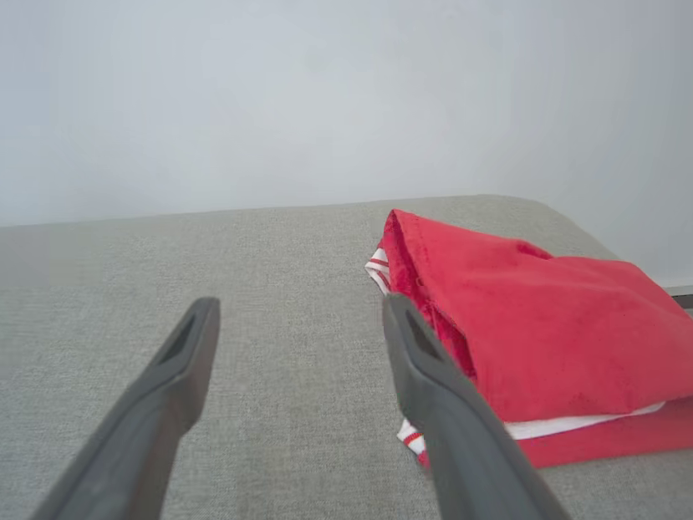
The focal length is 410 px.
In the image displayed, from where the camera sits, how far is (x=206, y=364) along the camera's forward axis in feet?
0.299

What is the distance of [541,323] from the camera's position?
0.777 ft

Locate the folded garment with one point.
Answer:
[559,332]

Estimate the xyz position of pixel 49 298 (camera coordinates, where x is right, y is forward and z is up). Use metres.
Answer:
(-0.221, 0.286, -0.028)

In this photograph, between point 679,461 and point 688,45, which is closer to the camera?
point 679,461

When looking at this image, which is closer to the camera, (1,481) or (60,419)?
(1,481)

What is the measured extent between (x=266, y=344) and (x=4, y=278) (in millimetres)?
237

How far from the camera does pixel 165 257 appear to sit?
34.0 cm

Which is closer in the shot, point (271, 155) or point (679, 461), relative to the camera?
point (679, 461)

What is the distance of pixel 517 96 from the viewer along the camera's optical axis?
1.901ft

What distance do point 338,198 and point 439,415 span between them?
553mm

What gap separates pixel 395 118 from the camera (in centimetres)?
57.0

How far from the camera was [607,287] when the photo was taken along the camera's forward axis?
10.34 inches

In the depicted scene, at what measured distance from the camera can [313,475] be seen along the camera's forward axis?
0.614 feet

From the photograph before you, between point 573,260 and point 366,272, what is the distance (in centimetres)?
15.1

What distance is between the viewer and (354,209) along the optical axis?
1.450ft

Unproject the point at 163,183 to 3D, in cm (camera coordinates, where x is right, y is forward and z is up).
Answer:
(-25.7, 56.7, 10.8)

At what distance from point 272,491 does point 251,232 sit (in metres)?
0.253
